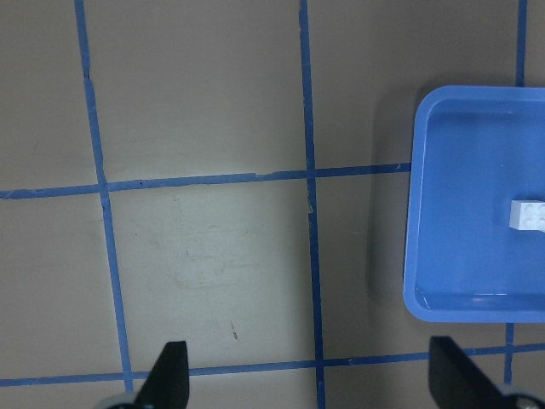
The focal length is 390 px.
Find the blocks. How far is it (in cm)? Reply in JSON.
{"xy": [528, 216], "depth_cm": 45.6}
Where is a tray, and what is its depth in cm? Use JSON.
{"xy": [460, 214], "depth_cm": 46.6}
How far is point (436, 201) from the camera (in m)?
0.463
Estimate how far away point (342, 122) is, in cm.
44.8
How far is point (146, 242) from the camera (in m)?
0.466
